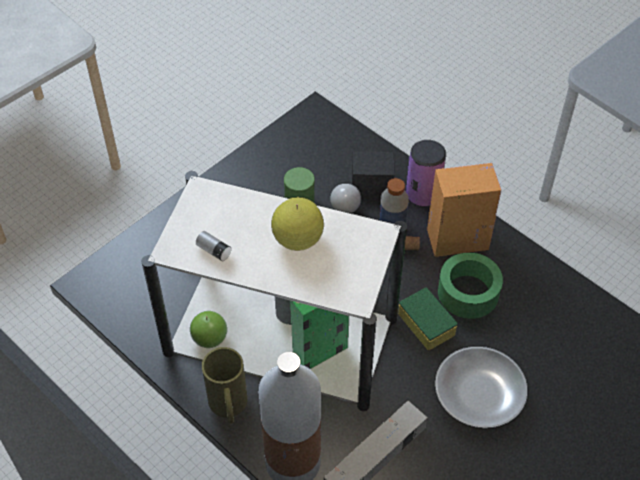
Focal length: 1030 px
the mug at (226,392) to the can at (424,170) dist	1.8 ft
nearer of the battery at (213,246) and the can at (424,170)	the battery
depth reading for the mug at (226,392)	5.3 ft
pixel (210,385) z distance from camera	5.3 ft
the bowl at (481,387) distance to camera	5.6 ft
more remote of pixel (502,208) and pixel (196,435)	pixel (502,208)
